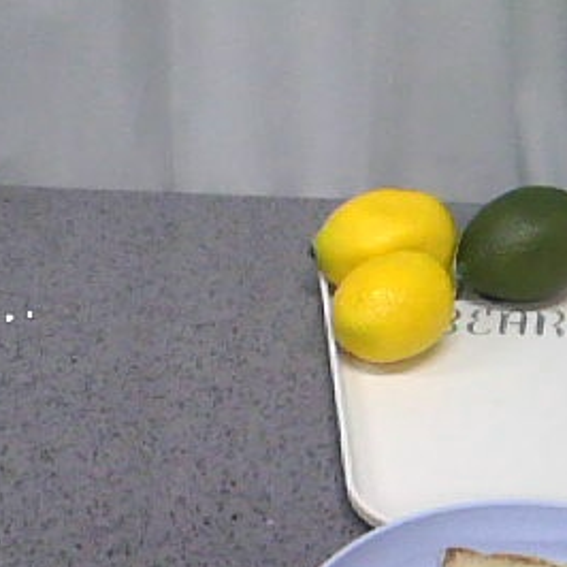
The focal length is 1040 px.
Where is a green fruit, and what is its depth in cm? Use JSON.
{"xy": [529, 241], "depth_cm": 59.2}
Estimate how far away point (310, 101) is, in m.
0.717
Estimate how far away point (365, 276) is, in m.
0.554
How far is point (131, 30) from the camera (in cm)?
68.3
